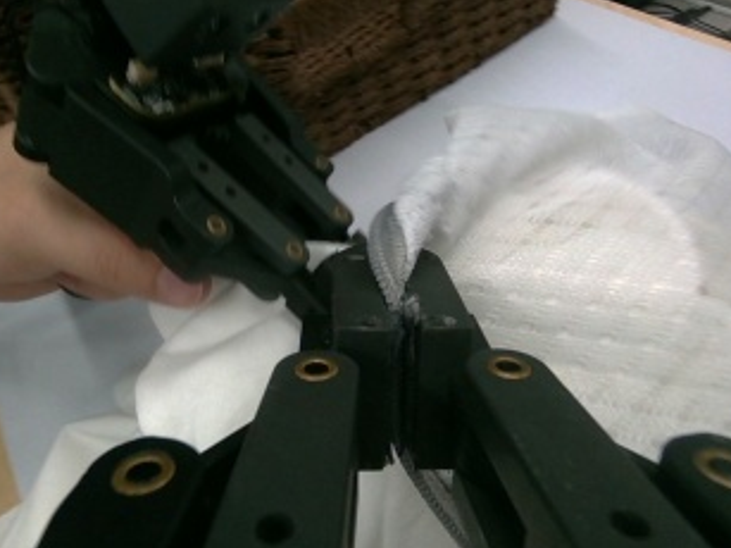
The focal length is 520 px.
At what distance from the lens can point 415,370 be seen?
8.0 centimetres

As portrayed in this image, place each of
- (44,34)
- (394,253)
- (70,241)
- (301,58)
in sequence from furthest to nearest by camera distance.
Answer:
(301,58) > (70,241) > (44,34) > (394,253)

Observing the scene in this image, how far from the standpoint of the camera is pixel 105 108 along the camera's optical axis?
0.431ft

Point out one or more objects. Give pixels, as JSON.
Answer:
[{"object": "mesh-like cloth", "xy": [610, 260]}]

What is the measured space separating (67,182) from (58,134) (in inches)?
0.52

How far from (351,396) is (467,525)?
2.6 centimetres

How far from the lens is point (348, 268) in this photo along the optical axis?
3.90 inches

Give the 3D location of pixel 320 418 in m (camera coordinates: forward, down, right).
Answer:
(0.062, 0.017, -0.005)

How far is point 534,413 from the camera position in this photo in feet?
0.21

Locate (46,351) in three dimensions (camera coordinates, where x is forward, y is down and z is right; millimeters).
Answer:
(306, 47, -193)

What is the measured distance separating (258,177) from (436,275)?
0.10m

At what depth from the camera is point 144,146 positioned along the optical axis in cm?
13.1

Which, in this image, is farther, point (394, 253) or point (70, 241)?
point (70, 241)

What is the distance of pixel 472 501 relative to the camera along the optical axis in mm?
70

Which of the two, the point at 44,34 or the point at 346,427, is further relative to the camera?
the point at 44,34

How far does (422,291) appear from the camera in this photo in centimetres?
8.9

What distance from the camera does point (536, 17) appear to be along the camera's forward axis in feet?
1.26

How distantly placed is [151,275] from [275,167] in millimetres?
53
